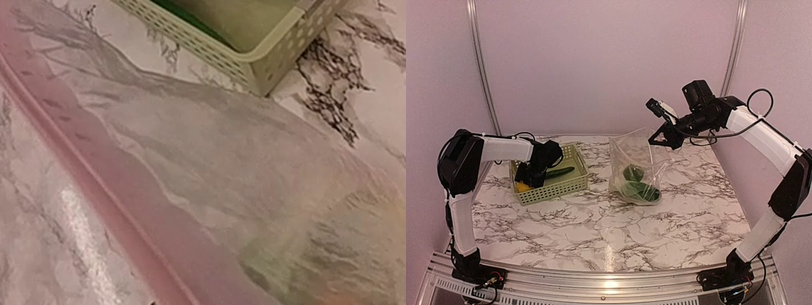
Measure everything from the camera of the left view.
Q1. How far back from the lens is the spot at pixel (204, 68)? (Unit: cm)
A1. 45 cm.

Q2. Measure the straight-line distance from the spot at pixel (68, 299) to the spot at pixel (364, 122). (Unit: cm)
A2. 31 cm.

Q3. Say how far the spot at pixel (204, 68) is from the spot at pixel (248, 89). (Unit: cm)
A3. 6 cm.

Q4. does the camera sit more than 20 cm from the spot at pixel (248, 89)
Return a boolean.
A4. True

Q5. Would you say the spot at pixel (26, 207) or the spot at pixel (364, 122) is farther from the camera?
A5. The spot at pixel (26, 207).

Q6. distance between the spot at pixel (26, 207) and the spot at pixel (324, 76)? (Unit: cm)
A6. 32 cm.

